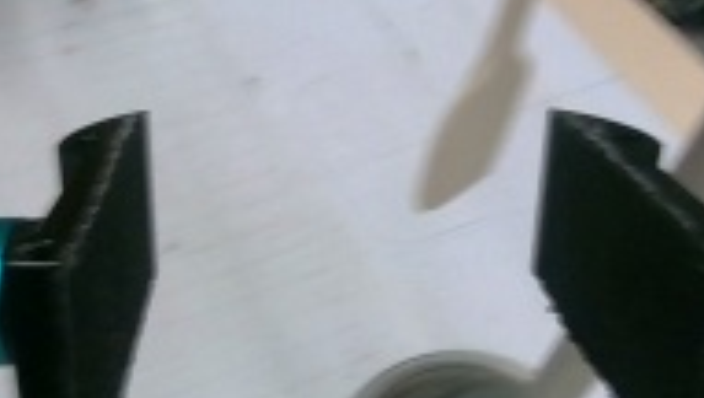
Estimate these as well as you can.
Question: In this picture, how far from the camera is the surface at [215, 208]?
Answer: approximately 49 cm

Question: In this picture, how far from the camera is the surface at [481, 385]?
Answer: approximately 43 cm

Question: In this picture, how far from the camera is the surface at [164, 71]?
Answer: approximately 55 cm

Question: In this picture, how far from the camera is the surface at [385, 234]?
Answer: approximately 49 cm

Question: In this picture, how far from the camera is the surface at [152, 362]?
Answer: approximately 42 cm

